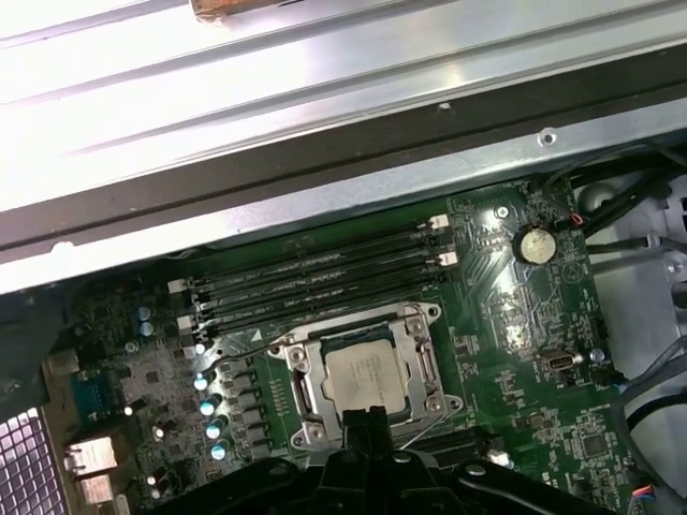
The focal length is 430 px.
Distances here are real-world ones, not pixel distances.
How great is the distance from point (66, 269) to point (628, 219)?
29.5 centimetres

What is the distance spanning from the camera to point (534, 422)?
0.246 metres

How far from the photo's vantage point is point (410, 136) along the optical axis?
0.095 m

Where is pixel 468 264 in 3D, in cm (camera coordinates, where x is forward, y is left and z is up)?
(24.6, -7.3, -0.1)

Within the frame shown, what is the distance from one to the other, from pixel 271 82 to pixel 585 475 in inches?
12.00

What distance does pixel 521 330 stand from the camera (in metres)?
0.247

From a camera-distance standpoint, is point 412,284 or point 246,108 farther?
point 246,108

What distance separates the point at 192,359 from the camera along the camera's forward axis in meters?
0.248

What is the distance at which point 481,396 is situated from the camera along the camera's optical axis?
248mm

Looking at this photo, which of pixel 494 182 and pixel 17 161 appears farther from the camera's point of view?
pixel 17 161

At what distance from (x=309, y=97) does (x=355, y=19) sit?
0.185 ft

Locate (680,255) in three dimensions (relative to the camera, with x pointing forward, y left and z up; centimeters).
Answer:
(25.4, -20.4, 0.4)

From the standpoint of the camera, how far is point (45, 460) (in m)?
0.210

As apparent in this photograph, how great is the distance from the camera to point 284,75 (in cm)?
26.6

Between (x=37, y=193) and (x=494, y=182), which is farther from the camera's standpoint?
(x=37, y=193)

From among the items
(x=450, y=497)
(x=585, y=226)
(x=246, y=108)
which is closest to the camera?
(x=450, y=497)

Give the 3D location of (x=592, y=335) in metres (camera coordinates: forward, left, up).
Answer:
(0.247, -0.147, -0.043)

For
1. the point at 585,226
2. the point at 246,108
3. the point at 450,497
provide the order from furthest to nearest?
the point at 246,108, the point at 585,226, the point at 450,497

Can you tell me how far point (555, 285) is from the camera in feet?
0.808

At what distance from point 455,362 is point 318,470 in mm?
155

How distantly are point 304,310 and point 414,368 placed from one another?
71 millimetres

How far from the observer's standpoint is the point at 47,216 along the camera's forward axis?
97 millimetres

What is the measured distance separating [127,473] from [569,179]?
11.95 inches
